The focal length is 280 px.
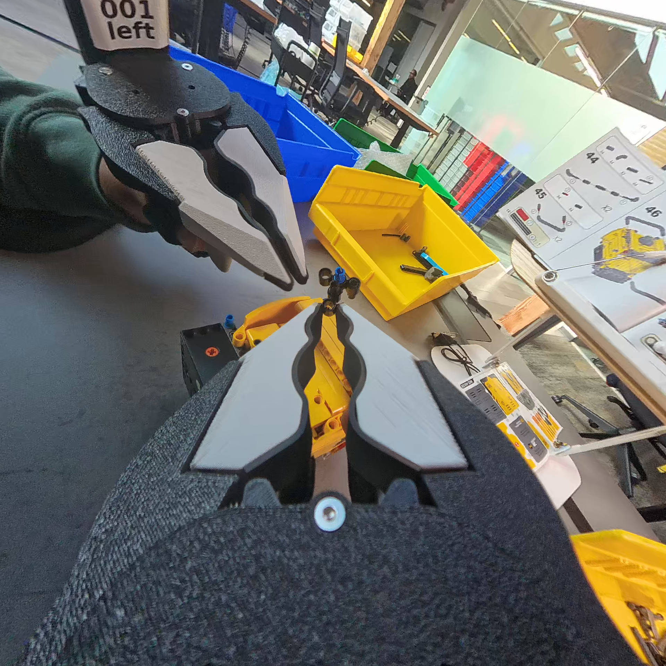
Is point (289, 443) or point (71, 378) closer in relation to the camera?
point (289, 443)

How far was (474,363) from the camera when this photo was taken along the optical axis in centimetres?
43.4

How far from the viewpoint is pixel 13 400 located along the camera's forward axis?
0.163 metres

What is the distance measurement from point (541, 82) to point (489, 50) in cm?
121.3

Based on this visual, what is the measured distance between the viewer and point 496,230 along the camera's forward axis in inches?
196.28

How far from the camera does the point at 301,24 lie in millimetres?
3848

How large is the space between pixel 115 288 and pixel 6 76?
15.4 centimetres

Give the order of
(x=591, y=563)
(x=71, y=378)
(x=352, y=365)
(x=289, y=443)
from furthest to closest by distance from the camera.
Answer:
(x=591, y=563), (x=71, y=378), (x=352, y=365), (x=289, y=443)

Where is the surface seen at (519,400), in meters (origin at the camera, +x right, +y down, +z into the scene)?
(0.278, 0.101, 0.417)

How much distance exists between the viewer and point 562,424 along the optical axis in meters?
0.459

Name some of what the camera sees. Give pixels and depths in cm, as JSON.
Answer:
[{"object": "yellow bin", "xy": [400, 230], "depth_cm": 62.1}, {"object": "grey counter", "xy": [90, 324], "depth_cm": 21.0}, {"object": "partly built yellow model", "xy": [326, 400], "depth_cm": 16.4}]

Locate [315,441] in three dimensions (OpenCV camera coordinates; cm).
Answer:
(-0.9, 5.8, 15.1)

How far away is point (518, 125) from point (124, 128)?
5.386m

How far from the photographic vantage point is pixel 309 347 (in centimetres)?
10.3

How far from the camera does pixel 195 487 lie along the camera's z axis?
60mm

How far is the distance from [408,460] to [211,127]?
19.8 centimetres

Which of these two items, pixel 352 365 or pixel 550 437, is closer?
pixel 352 365

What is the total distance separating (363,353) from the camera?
9.9 centimetres
